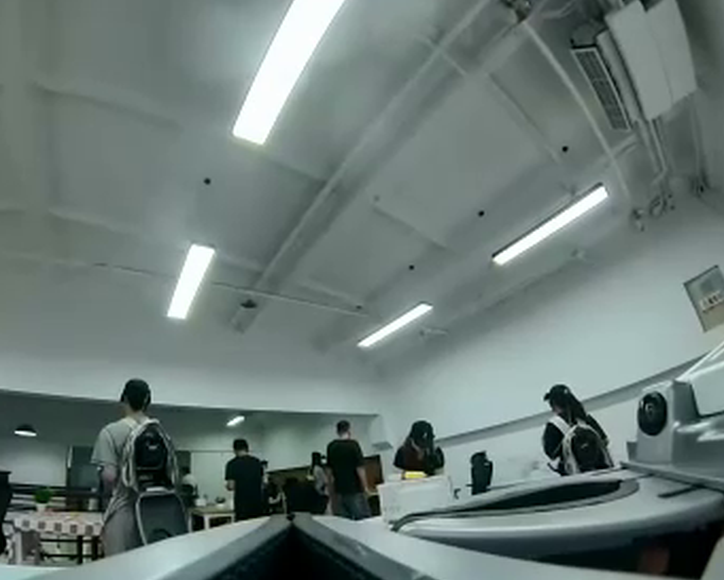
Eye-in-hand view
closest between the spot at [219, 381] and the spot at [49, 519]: The spot at [49, 519]
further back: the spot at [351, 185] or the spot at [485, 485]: The spot at [485, 485]
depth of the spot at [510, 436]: 4.30 m
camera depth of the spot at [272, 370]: 4.77 m
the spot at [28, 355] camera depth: 2.53 m
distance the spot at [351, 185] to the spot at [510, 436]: 3.96 m
